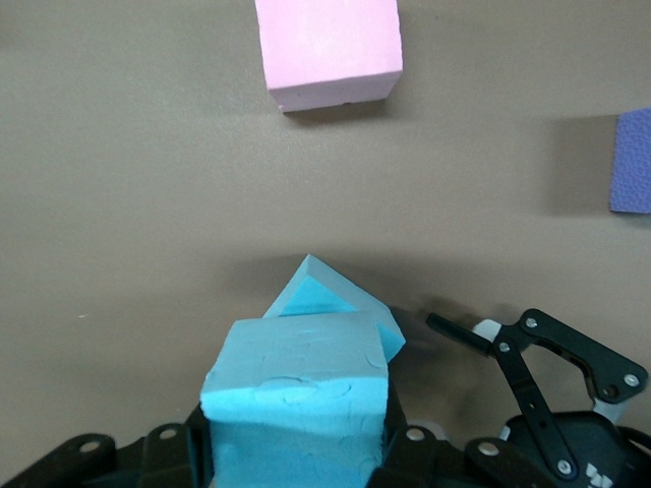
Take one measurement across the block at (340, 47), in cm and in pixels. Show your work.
Physical size ≈ 6.2 cm
Opposite edges: (262, 57), (401, 41)
Size in the image = √((401 - 262)² + (57 - 41)²) = 140 px
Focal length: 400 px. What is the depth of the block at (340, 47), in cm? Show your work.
Distance from the camera = focal length · physical size / size in the image = 400 · 6.2 / 140 = 17.7 cm
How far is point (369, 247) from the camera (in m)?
0.25
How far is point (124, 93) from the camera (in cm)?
23.2
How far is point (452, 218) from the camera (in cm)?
24.8
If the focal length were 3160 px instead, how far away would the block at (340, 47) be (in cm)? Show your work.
Distance from the camera = focal length · physical size / size in the image = 3160 · 6.2 / 140 = 139.9 cm
